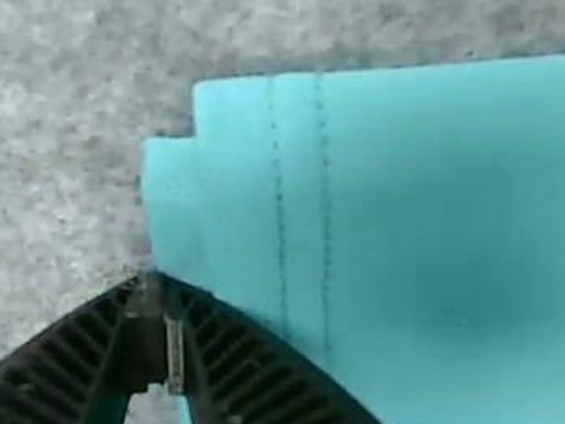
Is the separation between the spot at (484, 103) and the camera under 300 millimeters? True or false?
True
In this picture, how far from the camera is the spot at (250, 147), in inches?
Approximately 4.2 inches
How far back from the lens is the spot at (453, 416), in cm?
Approximately 12.4 centimeters
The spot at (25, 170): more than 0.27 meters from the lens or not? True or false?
False
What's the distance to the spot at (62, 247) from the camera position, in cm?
Approximately 11.5 centimeters
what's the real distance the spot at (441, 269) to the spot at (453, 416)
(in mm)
Approximately 26 millimeters
